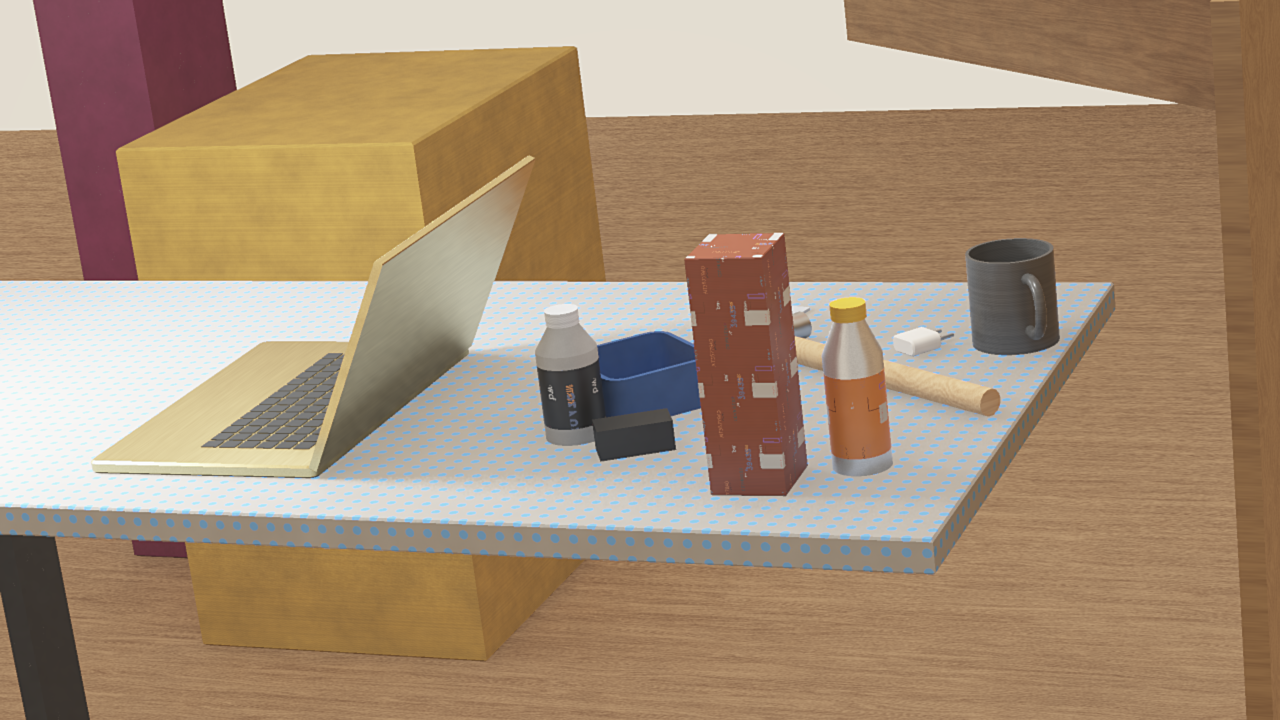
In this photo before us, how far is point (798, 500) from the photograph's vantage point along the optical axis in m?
2.256

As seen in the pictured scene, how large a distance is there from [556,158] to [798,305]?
1547 millimetres

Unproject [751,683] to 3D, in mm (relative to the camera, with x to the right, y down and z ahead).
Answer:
(157, 455, 3884)

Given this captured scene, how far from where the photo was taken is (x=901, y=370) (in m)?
2.464

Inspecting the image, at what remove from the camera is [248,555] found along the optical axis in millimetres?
4151

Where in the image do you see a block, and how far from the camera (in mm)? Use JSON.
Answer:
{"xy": [634, 434], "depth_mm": 2395}

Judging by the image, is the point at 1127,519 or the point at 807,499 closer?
the point at 807,499

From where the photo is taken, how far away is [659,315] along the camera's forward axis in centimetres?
278.9

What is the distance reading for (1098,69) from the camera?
702.8 centimetres

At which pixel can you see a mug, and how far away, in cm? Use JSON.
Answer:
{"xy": [1012, 296], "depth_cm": 252.6}

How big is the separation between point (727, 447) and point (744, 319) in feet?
0.373

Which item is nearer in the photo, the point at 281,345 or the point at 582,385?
the point at 582,385

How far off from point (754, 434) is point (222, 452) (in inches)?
20.88

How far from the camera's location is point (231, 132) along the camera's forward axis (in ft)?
13.165

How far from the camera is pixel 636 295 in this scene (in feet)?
9.400

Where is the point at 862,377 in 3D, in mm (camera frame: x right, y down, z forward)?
(183, 14, 2266)

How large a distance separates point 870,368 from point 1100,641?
5.662 ft

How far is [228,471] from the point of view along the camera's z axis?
8.099 feet

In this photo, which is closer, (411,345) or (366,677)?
(411,345)
